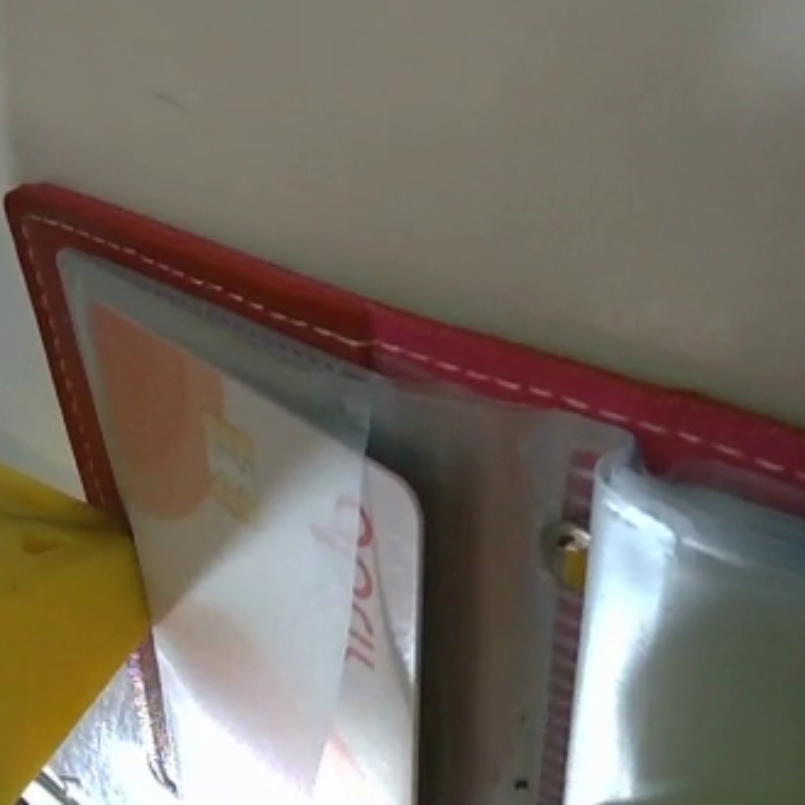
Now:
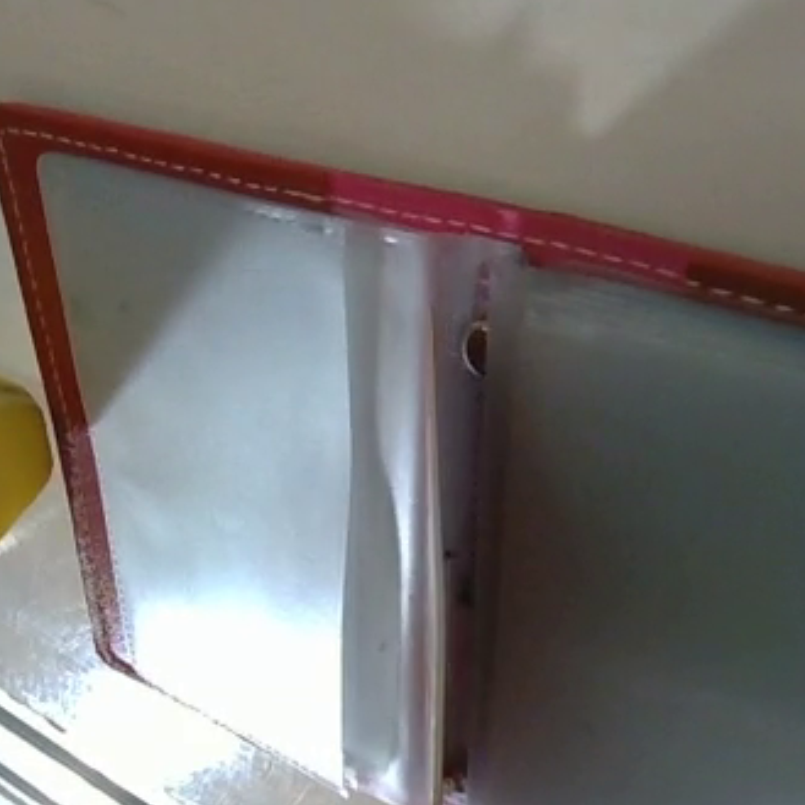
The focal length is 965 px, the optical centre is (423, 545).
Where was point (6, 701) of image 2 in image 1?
[83, 803]
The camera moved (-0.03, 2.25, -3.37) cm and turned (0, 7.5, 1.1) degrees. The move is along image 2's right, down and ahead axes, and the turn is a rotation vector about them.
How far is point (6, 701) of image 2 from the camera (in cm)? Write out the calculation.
Match in image 1: (83, 803)
Lens distortion: small
Without the rotation = (83, 803) rotated by (0, -7.5, -1.1) degrees = (-61, 826)
Parallax in y = 826 − 701 = 125 px
Pixels from centre = 826 − 545 = 281 px
Depth = (focal length × move down − pixels from centre × move ahead) ÷ parallax = (965 × 2.25 − 281 × (-3.37)) ÷ 125 = (2171.25 − (-946.97)) ÷ 125 = 3118.22 ÷ 125 = 24.9 cm
